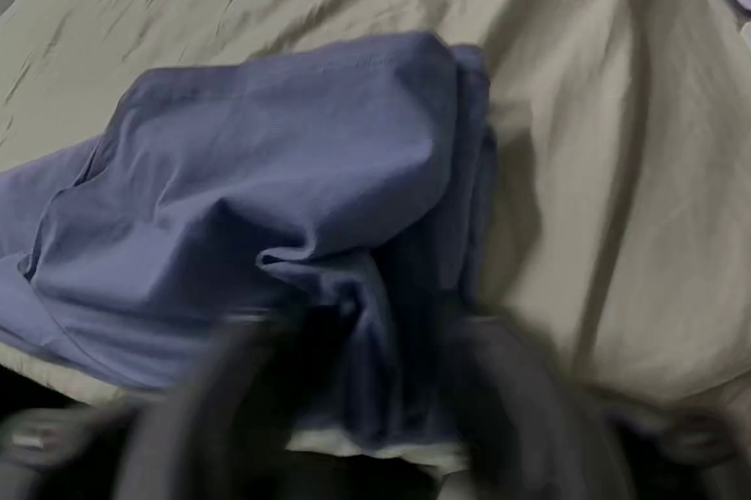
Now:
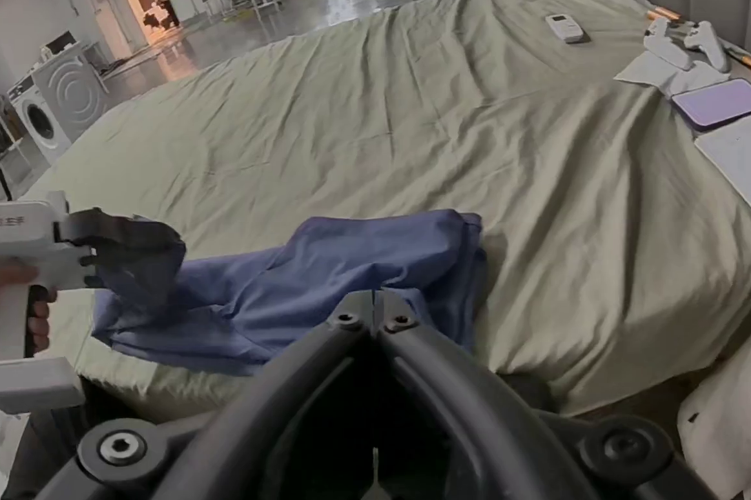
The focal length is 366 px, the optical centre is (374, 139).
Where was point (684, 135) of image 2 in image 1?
[722, 15]
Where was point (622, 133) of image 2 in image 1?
out of view
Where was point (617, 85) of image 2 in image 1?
out of view
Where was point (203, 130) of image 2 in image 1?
out of view
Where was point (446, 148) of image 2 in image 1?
out of view
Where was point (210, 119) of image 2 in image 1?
out of view
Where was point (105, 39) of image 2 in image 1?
out of view
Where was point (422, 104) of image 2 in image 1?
out of view
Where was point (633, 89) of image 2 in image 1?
out of view
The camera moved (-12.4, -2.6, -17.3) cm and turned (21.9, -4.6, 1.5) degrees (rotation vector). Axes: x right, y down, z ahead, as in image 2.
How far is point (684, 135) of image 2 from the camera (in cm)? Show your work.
Match in image 1: (722, 15)
Lens distortion: too large to triangulate
Depth ≈ 35.0 cm
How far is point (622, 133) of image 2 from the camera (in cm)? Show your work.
Match in image 1: out of view, so can't triangulate
Depth ≈ 38.8 cm
